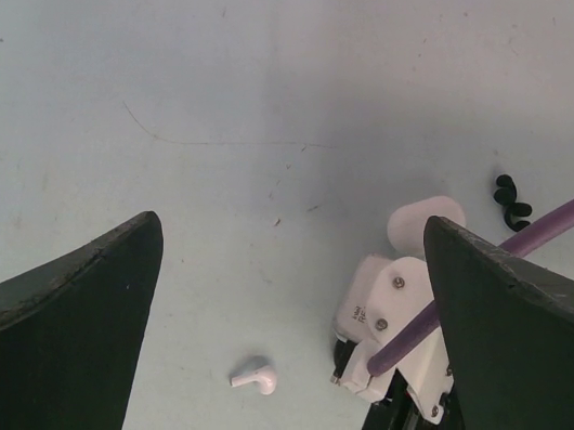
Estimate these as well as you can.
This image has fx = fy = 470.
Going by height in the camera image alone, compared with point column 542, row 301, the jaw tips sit higher.
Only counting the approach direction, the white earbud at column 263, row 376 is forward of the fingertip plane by 1.2cm.
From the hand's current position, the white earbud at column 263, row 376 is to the left.
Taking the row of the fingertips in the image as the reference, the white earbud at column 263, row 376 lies below it.
